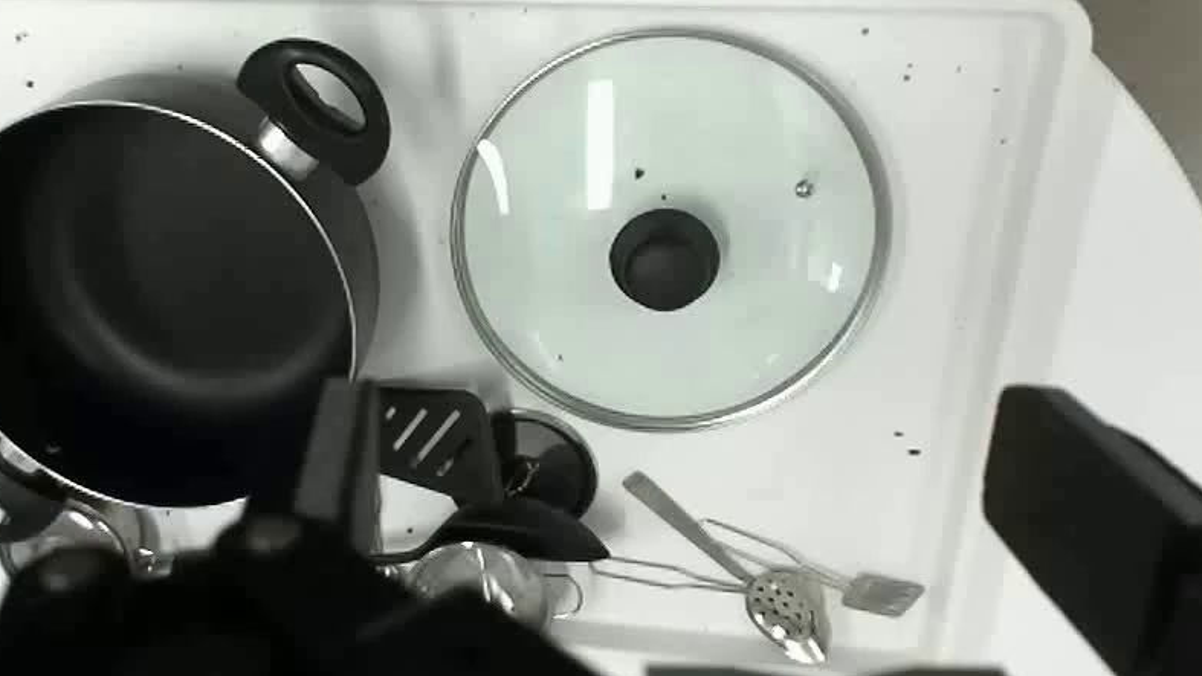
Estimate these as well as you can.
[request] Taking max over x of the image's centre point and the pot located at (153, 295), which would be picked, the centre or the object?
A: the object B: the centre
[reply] B
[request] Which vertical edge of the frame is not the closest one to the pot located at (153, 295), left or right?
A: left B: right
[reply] B
